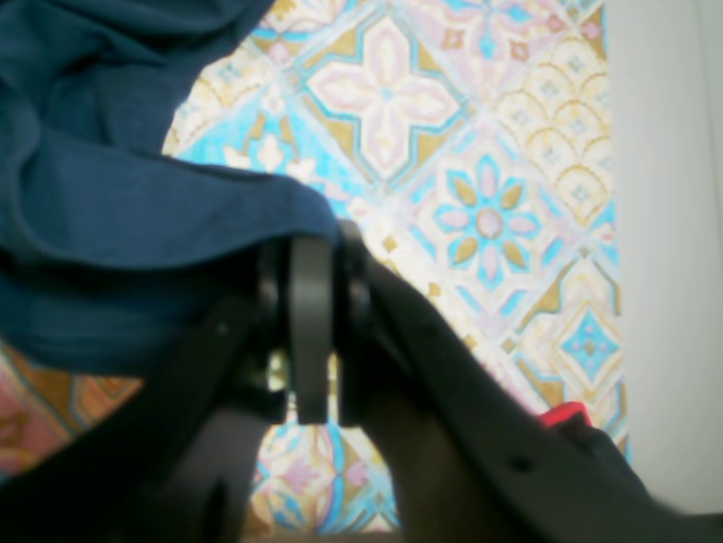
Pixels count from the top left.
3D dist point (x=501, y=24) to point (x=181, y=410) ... 12.3 inches
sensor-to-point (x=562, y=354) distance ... 11.0 inches
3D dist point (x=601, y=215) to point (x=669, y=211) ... 2.1 inches
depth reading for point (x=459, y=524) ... 2.5 inches
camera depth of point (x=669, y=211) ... 12.7 inches
